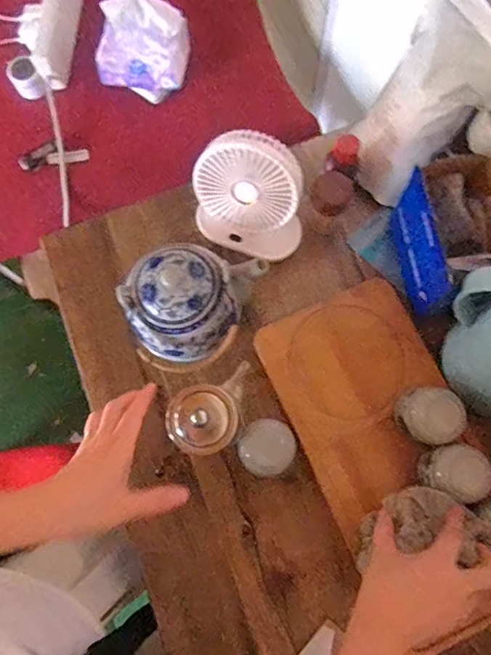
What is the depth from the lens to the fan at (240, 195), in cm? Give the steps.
Opposite edges: (247, 129), (247, 256)
Real size across the view ≈ 15.6 cm
Apparent size = 256 − 129 = 127 px
Focal length ≈ 490 px
Depth = focal length × real size / apparent size = 490 × 15.6 / 127 = 60.2 cm
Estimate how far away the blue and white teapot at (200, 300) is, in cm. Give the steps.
Opposite edges: (115, 295), (248, 295)
Real size across the view ≈ 16.1 cm
Apparent size = 248 − 115 = 133 px
Depth = focal length × real size / apparent size = 490 × 16.1 / 133 = 59.3 cm
